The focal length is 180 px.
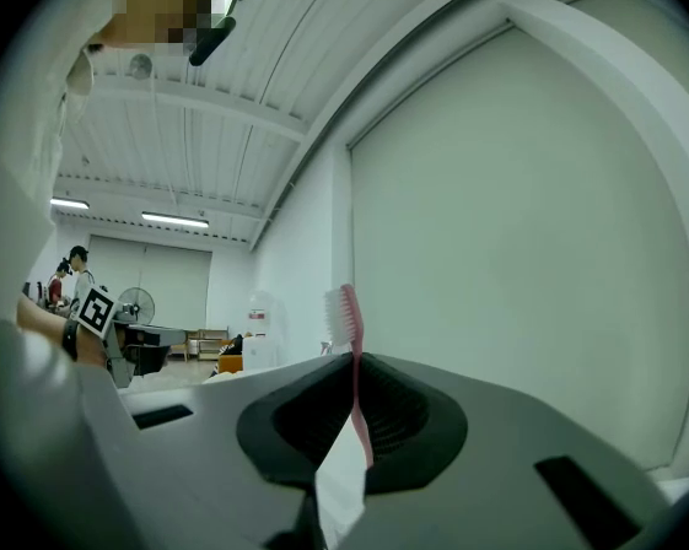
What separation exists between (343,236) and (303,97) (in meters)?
1.329

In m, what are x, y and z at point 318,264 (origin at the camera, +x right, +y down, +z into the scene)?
(-0.188, -0.075, 1.348)

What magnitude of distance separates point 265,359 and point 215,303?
2.999 m

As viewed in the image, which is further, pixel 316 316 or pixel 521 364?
pixel 316 316

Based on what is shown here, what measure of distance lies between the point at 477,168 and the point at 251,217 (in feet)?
10.659

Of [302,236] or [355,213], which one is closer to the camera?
[355,213]

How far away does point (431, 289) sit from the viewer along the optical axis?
0.770m

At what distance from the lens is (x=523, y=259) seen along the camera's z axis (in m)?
0.471

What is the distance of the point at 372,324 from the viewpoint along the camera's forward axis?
41.27 inches

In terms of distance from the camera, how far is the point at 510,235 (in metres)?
0.511

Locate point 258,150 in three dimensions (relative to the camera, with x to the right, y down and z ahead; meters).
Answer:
(-1.010, -1.412, 1.798)

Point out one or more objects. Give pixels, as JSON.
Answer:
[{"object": "pink toothbrush", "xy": [349, 317]}]

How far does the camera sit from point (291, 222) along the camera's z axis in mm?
2050

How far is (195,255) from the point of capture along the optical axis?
397.6 centimetres

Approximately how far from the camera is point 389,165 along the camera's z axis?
105.4 cm

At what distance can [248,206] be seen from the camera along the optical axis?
2918 millimetres

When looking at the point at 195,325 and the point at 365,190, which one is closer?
the point at 365,190

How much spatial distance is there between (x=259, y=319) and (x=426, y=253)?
1.872 m
